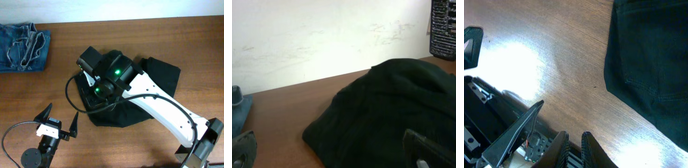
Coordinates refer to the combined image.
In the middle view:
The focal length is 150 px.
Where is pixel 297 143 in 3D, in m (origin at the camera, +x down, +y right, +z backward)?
(0.136, -0.107, -0.339)

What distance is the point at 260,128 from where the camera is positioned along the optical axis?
378 millimetres

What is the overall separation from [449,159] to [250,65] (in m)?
0.602

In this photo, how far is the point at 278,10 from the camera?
500 millimetres

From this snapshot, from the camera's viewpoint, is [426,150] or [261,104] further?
[261,104]

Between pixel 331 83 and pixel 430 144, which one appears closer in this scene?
pixel 430 144

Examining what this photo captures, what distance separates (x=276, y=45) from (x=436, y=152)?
574mm

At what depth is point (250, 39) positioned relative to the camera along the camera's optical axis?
492mm

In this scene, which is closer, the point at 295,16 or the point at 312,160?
the point at 312,160

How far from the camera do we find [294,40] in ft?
1.829

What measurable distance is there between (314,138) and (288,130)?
0.269 feet

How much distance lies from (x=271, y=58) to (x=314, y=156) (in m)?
0.402

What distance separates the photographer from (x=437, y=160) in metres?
0.070

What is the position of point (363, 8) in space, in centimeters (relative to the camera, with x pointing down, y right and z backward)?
(-31.4, 7.9, -63.6)

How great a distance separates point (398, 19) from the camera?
73.6 centimetres

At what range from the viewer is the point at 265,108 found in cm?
46.2

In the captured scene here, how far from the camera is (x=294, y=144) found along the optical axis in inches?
13.16
